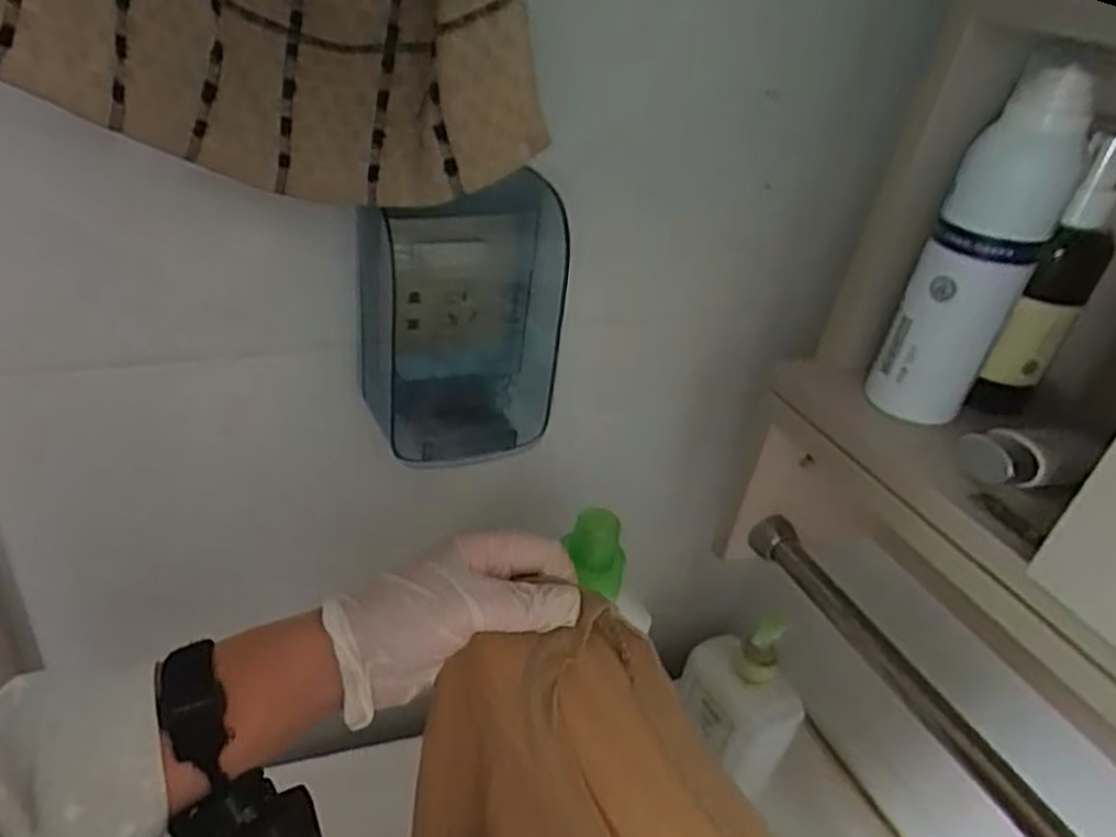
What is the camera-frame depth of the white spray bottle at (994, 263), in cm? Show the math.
Opposite edges: (1071, 61), (902, 421)
Real span across the view ≈ 19.4 cm
Span in pixels = √((1071 - 902)² + (421 - 61)²) = 398 px
Focal length ≈ 810 px
Distance = focal length · real span / span in pixels = 810 · 19.4 / 398 = 39.5 cm
